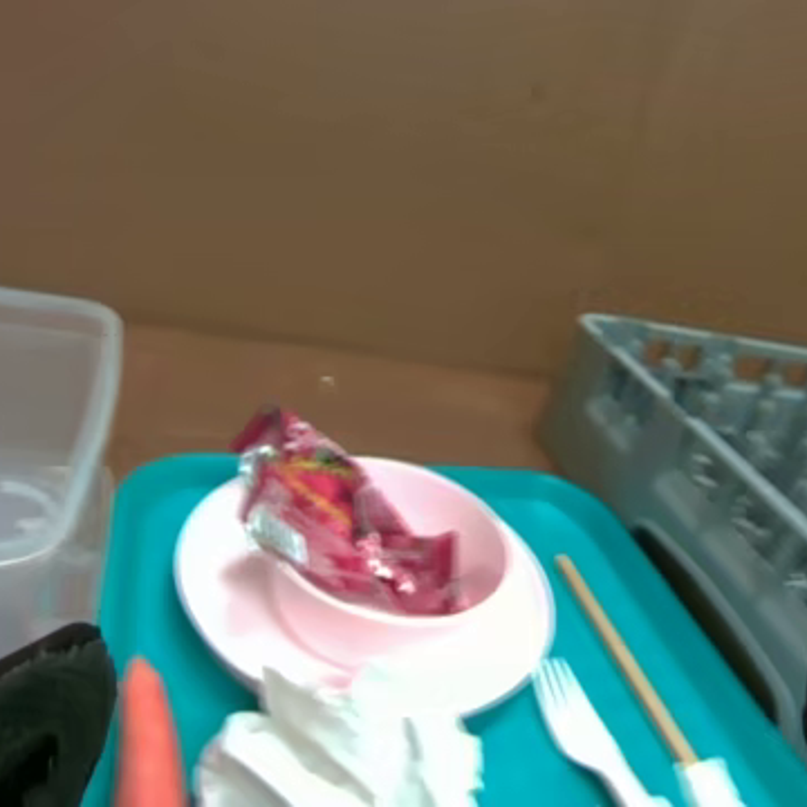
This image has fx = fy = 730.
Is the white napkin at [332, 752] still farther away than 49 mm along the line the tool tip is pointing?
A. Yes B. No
A.
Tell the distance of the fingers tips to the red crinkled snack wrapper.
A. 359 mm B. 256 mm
B.
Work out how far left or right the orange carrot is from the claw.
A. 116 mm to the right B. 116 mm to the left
B.
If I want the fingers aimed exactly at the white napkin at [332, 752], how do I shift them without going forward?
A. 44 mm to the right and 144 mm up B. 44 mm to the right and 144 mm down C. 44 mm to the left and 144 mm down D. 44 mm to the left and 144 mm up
C.
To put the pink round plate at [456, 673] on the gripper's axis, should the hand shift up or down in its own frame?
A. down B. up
A.
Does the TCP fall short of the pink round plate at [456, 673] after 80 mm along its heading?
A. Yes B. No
A.
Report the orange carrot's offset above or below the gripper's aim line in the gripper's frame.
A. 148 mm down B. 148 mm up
A.
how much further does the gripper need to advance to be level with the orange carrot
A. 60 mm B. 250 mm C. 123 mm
C.
